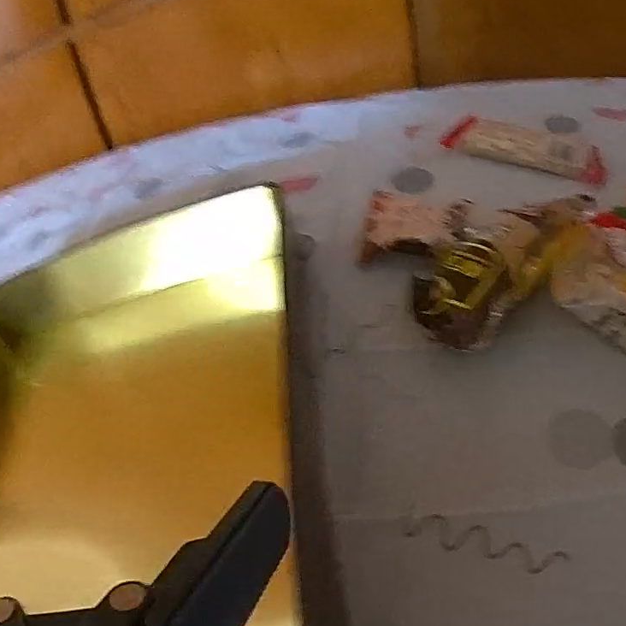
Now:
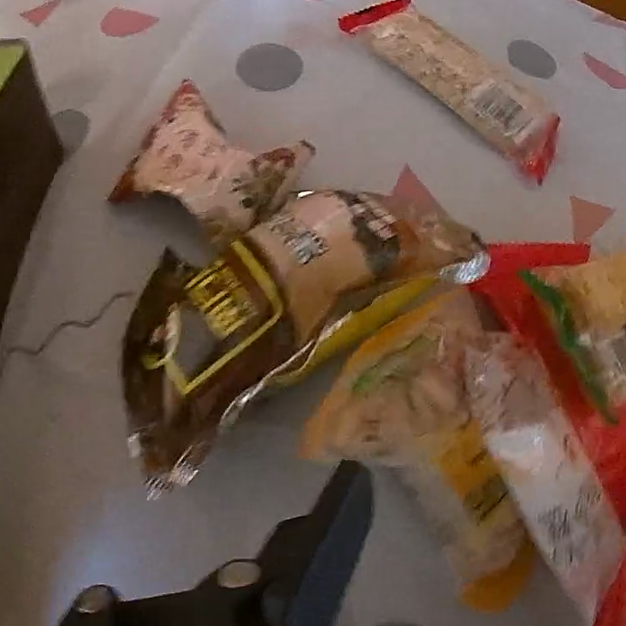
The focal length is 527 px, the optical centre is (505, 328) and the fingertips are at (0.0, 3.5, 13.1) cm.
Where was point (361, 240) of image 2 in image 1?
[527, 219]
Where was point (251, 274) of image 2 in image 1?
[478, 248]
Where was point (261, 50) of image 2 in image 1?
[401, 173]
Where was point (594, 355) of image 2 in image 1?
out of view
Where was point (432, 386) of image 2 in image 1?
[596, 267]
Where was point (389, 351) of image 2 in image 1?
[567, 260]
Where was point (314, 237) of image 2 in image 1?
[503, 226]
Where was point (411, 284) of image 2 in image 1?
[561, 234]
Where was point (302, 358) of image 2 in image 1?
[521, 283]
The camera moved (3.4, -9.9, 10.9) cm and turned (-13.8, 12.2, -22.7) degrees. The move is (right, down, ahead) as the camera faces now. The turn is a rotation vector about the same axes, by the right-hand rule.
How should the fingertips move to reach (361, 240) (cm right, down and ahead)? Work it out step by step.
Same point in image 1: (527, 219)
Lens distortion: small
Corrected for the turn = (527, 219) rotated by (13.8, -12.2, 22.7) degrees = (484, 75)
Parallax in y = 75 - 240 = -165 px
Pixels from centre = 75 - 328 = -253 px
Depth = (focal length * move down - pixels from centre * move ahead) / parallax = (527 * (-9.9) - (-253) * 10.9) / (-165) = (-5217.3 - (-2757.7)) / (-165) = -2459.6 / (-165) = 14.9 cm
Right of the camera: about -4.2 cm
Down from the camera: about -2.6 cm
From the fingertips = (right, down, depth) - fingertips = (-4.2, -2.6, 14.9) - (0.0, 3.5, 13.1) = (-4.2, -6.1, 1.8) cm
Would the fingertips close on that exact spot? no
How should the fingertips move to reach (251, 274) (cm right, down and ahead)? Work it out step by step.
Same point in image 1: (478, 248)
Lens distortion: noticeable, but triangulation still works here
Corrected for the turn = (478, 248) rotated by (13.8, -12.2, 22.7) degrees = (423, 81)
Parallax in y = 81 - 274 = -193 px
Pixels from centre = 81 - 328 = -247 px
Depth = (focal length * move down - pixels from centre * move ahead) / parallax = (527 * (-9.9) - (-247) * 10.9) / (-193) = (-5217.3 - (-2692.3)) / (-193) = -2525 / (-193) = 13.1 cm
Right of the camera: about -6.9 cm
Down from the camera: about -1.5 cm
From the fingertips = (right, down, depth) - fingertips = (-6.9, -1.5, 13.1) - (0.0, 3.5, 13.1) = (-6.9, -5.0, 0.0) cm
Would the fingertips close on that exact spot? no
